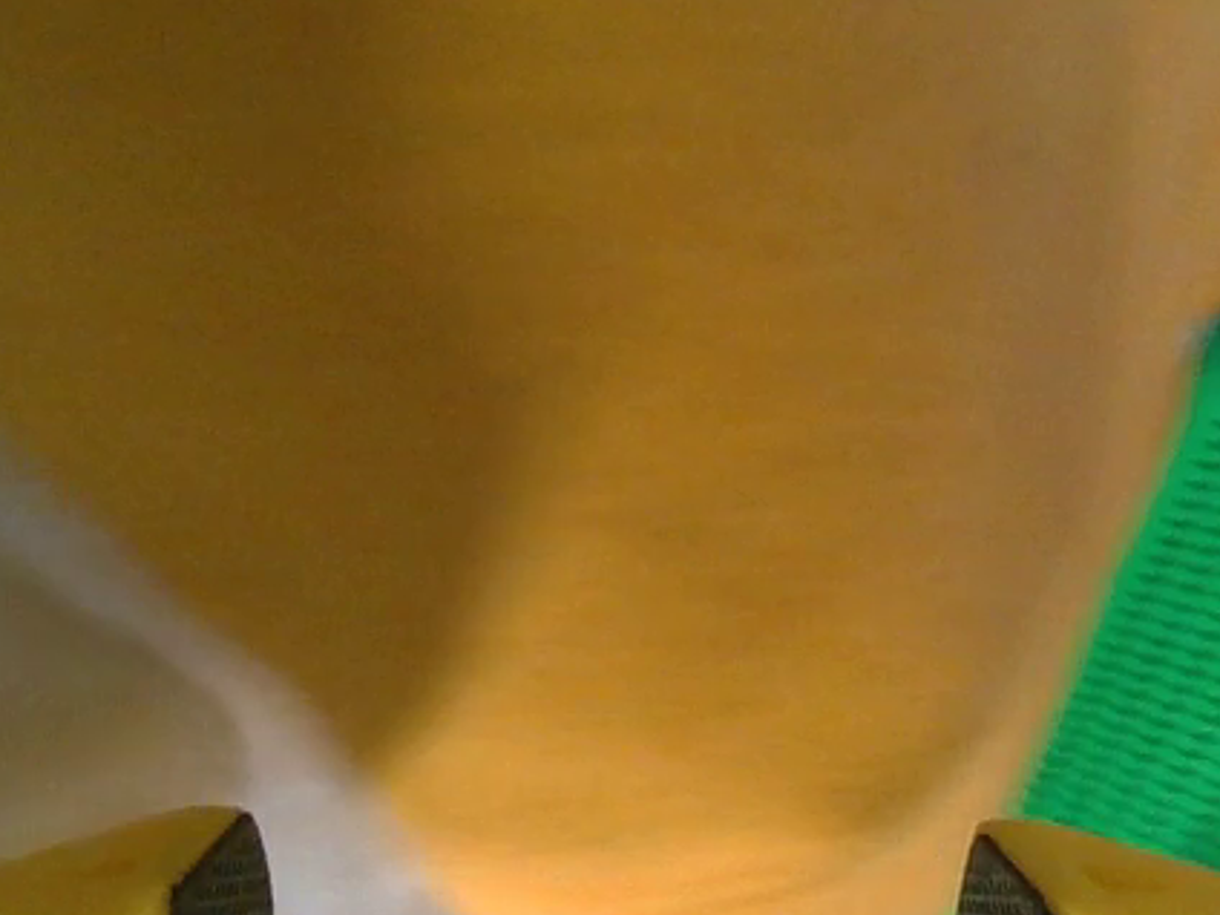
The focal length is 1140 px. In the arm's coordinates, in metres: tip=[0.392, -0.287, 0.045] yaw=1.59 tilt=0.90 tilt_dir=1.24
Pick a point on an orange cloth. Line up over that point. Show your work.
Orange cloth: at (605, 237)
Where the gripper would land: (410, 708)
Offset right in the image ≈ 0.029 m
Offset up in the image ≈ 0.037 m
Image right, in the arm's axes = (cos(yaw), sin(yaw)) = (cos(1.59), sin(1.59)) = (-0.019, 1.000)
Image up, in the arm's axes = (-sin(yaw), cos(yaw)) = (-1.000, -0.019)
Move = offset right × image right + offset up × image up = 0.029 × (-0.019, 1.000) + 0.037 × (-1.000, -0.019) = (-0.038, 0.028) m
Target = tip + move = (0.392, -0.287) + (-0.038, 0.028) = (0.354, -0.259) m
Distance to move = √((-0.038)² + 0.028²) = 0.047 m
Lined up before the move (within 0.02 m)? 0.047 ≥ 0.02, so no
